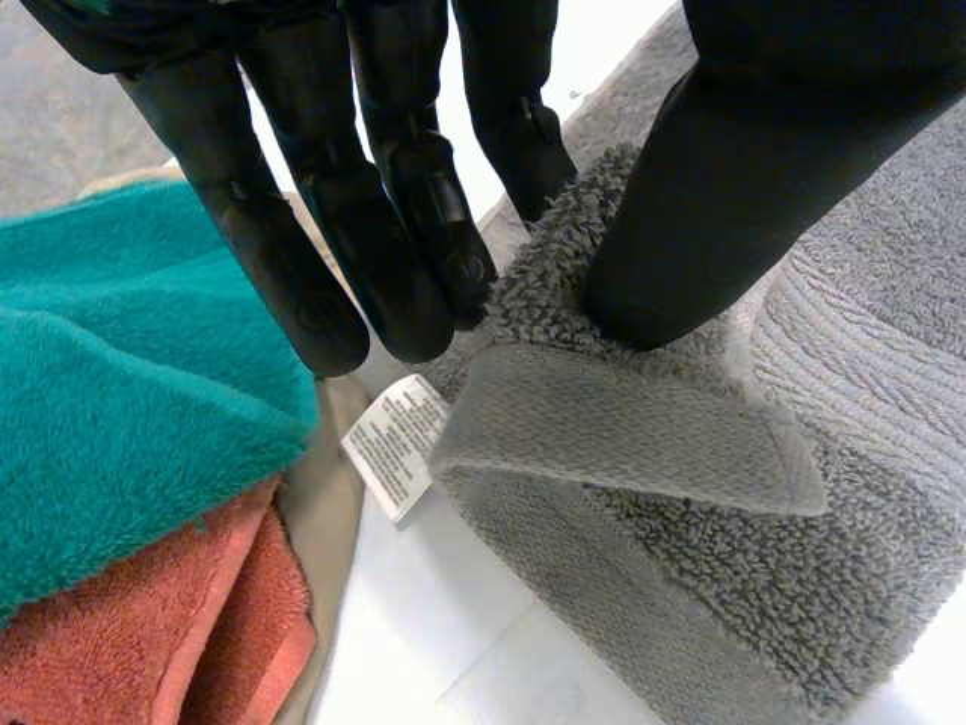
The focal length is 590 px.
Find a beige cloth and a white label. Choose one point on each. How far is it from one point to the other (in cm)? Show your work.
Beige cloth: pixel (325, 512), depth: about 21.9 cm
White label: pixel (397, 449), depth: about 22.5 cm
Offset in the image plane: about 3.5 cm
Depth offset = 22.5 - 21.9 = 0.6 cm
Distance = sqrt(offset in the image plane^2 + depth offset^2) = sqrt(3.5^2 + 0.6^2) = 3.6 cm
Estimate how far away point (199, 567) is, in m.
0.191
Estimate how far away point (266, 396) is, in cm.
22.0
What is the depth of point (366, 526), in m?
0.216
